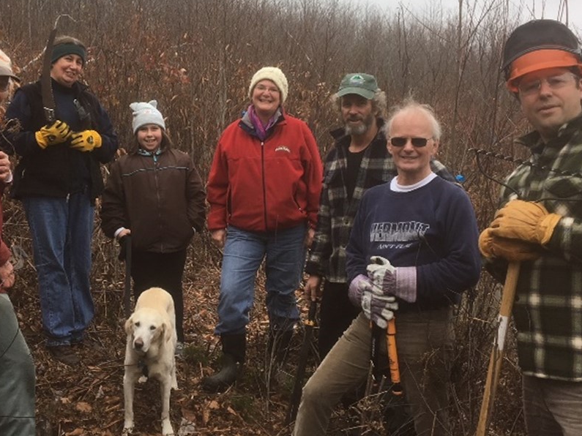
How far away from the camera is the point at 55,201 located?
4.53 m

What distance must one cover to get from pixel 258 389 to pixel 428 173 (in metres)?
2.25

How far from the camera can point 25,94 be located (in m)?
4.41

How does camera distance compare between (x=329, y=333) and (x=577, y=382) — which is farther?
(x=329, y=333)

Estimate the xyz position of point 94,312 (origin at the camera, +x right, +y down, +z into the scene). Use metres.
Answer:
(-1.64, 0.79, 5.33)

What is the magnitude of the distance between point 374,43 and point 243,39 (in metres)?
8.44

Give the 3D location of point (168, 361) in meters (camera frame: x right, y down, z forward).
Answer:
(-0.80, 0.94, 4.23)

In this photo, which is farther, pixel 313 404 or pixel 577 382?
pixel 313 404

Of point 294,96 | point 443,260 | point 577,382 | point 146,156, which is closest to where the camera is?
point 577,382

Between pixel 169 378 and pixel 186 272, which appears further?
pixel 186 272

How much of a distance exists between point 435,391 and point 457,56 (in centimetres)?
212

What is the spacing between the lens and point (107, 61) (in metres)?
7.42

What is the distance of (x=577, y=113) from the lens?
2.41 meters

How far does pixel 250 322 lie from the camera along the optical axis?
604 centimetres

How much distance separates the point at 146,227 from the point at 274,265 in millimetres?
1024

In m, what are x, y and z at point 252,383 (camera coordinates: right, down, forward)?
(-0.29, 1.21, 4.81)

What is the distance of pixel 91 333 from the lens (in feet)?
17.4

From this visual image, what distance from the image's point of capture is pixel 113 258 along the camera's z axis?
605cm

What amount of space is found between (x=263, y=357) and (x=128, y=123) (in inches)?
137

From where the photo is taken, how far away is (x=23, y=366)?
9.73 ft

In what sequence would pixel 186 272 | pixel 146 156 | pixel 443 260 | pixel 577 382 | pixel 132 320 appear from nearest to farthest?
1. pixel 577 382
2. pixel 443 260
3. pixel 132 320
4. pixel 146 156
5. pixel 186 272

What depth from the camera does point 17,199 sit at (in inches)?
180

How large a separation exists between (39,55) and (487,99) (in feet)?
15.4
